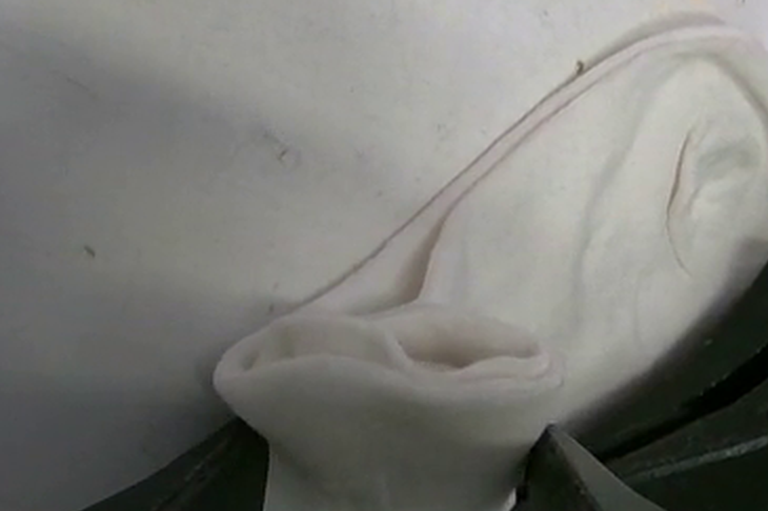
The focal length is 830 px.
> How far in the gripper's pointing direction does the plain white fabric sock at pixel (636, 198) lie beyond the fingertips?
~8.0 cm
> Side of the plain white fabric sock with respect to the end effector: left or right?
right
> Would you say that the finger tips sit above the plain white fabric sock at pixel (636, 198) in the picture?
no
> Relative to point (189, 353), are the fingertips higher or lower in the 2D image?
lower
